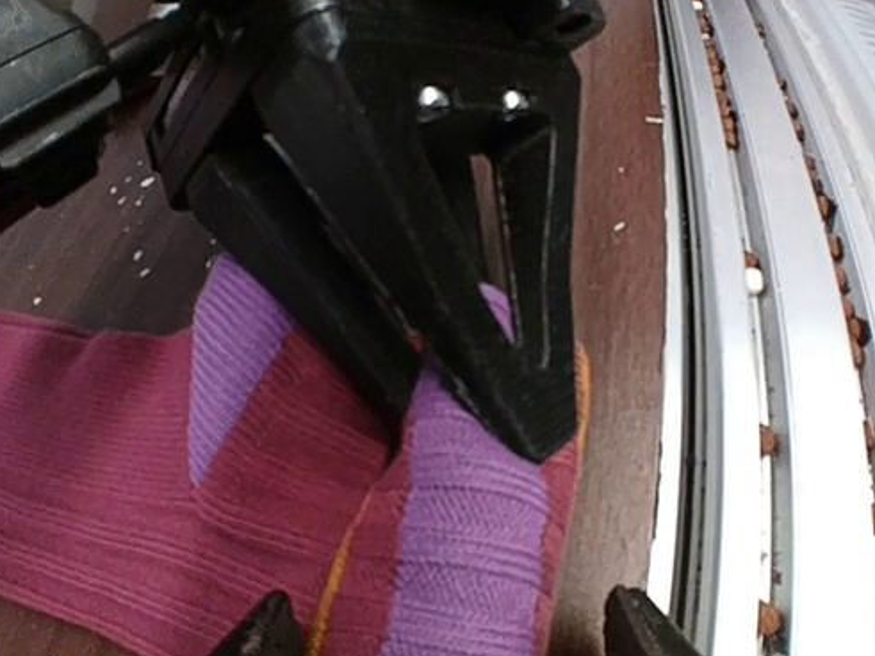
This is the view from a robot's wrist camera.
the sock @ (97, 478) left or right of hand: left
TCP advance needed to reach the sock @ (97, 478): 0.032 metres
